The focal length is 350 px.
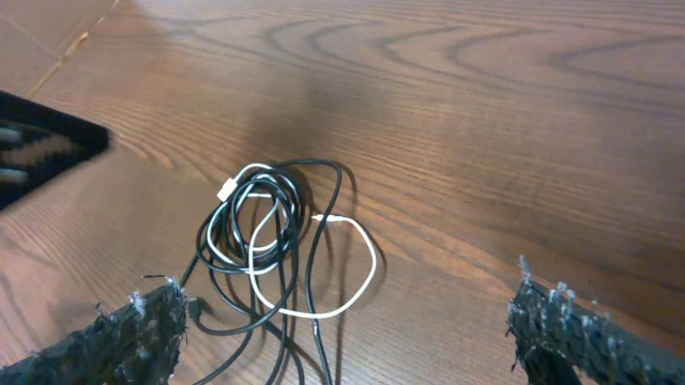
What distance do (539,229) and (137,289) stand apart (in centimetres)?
42.0

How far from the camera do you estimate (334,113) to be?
16.40 inches

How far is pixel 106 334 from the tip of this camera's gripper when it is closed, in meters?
0.05

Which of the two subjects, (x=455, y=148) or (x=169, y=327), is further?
(x=455, y=148)

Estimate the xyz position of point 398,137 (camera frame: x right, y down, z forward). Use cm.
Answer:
(6.4, -5.7, 37.1)

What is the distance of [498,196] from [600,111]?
12.3 cm

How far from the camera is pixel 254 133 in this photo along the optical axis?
448 millimetres

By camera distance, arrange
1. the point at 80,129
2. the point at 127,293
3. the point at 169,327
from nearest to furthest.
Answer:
the point at 169,327 → the point at 80,129 → the point at 127,293

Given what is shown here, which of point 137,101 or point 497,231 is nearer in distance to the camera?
point 497,231

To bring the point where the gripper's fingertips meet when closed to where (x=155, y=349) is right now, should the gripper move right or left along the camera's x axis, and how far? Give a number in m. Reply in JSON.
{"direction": "left", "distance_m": 0.045}

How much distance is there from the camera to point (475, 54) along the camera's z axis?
38.7cm

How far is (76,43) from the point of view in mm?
766

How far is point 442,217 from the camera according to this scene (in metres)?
0.32

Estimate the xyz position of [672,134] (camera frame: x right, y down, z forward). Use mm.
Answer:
(274, -46, 283)

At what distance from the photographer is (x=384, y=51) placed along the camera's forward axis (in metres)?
0.44

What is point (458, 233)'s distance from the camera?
305 millimetres

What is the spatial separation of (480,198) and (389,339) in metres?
0.15

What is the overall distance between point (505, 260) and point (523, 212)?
0.05 m

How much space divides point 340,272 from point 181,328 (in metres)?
0.23

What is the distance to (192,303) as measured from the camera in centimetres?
36.3

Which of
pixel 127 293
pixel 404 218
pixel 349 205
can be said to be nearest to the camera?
pixel 404 218

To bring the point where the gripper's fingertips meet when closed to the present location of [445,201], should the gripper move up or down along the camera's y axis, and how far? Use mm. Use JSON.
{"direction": "up", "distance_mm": 25}

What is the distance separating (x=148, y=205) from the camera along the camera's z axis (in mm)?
453

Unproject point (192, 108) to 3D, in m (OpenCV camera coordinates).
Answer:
(-0.219, -0.123, 0.516)

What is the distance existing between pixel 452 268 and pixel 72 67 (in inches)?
33.36

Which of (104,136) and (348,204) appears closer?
(104,136)

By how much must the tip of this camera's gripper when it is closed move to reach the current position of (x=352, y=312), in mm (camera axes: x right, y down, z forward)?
(12, 73, 210)
